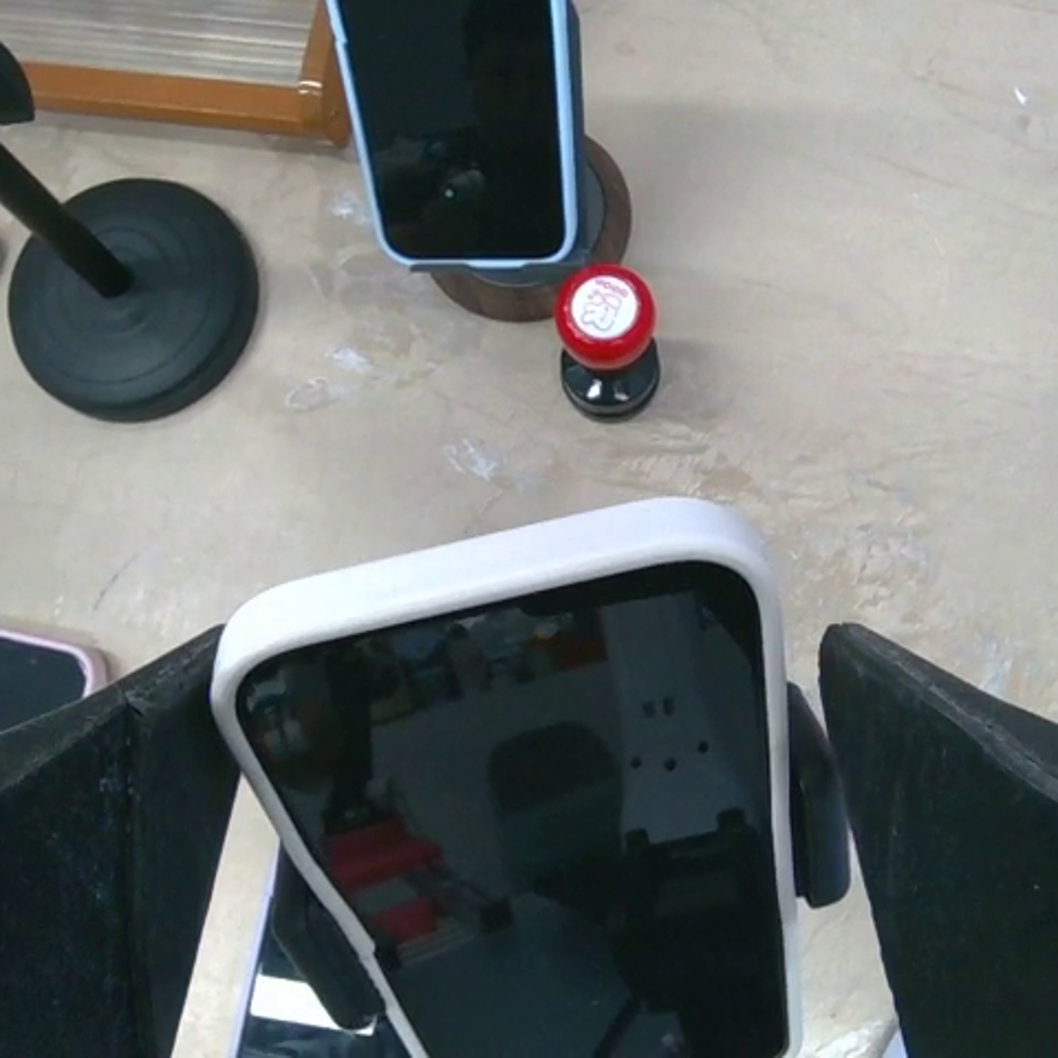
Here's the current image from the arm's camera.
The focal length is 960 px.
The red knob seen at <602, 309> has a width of 3 centimetres.
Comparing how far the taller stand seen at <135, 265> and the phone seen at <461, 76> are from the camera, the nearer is the phone.
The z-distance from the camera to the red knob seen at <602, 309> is 33 centimetres.
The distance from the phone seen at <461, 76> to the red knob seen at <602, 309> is 9 centimetres.
